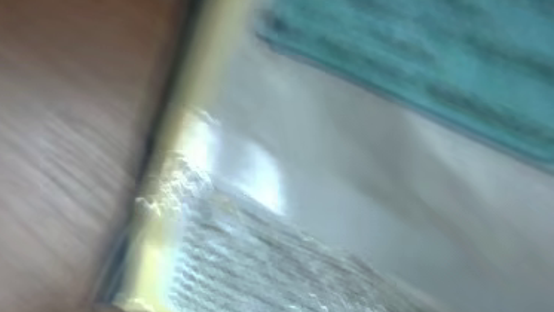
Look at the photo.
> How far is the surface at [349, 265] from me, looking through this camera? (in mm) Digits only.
143
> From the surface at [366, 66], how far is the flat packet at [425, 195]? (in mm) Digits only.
39
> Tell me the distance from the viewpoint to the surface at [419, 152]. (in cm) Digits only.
13.5
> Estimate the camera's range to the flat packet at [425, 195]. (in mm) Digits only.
134
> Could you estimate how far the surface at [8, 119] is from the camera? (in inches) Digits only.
7.9
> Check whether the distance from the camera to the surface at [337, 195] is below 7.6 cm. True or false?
False
